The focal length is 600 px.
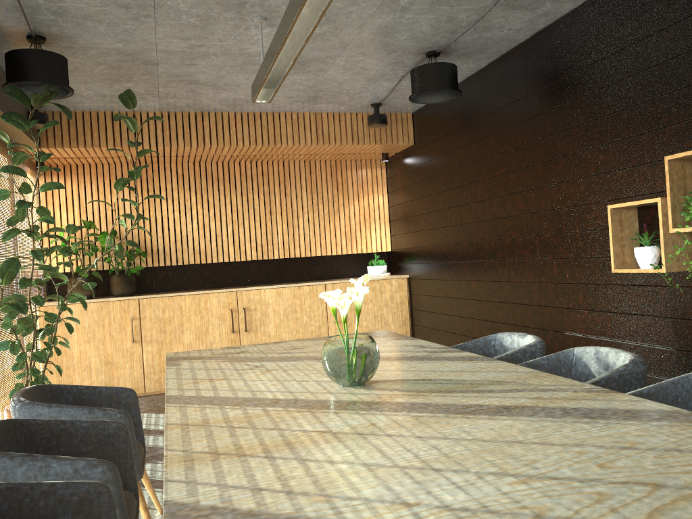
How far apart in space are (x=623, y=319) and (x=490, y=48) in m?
2.85

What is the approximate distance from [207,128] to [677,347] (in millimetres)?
5616

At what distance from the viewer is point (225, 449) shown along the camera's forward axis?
2072 mm

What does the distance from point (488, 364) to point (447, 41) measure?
3.42 m

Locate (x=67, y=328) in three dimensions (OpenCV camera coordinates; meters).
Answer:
(-2.60, 0.64, 5.61)

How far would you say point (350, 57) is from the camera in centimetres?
578

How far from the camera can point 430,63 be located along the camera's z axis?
558 cm

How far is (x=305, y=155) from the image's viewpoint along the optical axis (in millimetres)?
8447

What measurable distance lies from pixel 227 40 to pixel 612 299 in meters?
3.83

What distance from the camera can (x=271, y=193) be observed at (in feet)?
28.7

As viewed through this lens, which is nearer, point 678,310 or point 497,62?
point 678,310

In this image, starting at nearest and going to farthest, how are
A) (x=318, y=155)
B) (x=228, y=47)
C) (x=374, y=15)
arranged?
(x=374, y=15) → (x=228, y=47) → (x=318, y=155)

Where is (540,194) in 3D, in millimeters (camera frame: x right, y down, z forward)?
(1794, -596, 5534)

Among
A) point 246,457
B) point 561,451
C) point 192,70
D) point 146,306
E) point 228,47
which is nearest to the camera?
point 561,451

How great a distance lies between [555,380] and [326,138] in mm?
5604

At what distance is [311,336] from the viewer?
27.1 feet

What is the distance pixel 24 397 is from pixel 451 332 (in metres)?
5.23

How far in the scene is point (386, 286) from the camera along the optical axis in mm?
8589

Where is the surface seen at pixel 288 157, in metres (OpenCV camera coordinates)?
(-0.82, -1.46, 8.52)

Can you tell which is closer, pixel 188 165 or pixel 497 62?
pixel 497 62

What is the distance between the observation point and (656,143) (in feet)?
13.8

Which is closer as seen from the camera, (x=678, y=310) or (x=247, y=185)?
(x=678, y=310)

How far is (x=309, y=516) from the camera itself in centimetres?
147
